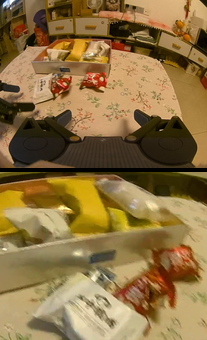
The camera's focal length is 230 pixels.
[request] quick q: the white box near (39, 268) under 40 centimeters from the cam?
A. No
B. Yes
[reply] B. Yes
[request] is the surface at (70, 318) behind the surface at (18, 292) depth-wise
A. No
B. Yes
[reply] A. No
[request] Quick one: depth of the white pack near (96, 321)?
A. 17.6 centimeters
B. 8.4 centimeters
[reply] A. 17.6 centimeters
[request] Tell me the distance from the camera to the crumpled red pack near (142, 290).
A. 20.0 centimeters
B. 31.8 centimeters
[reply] A. 20.0 centimeters
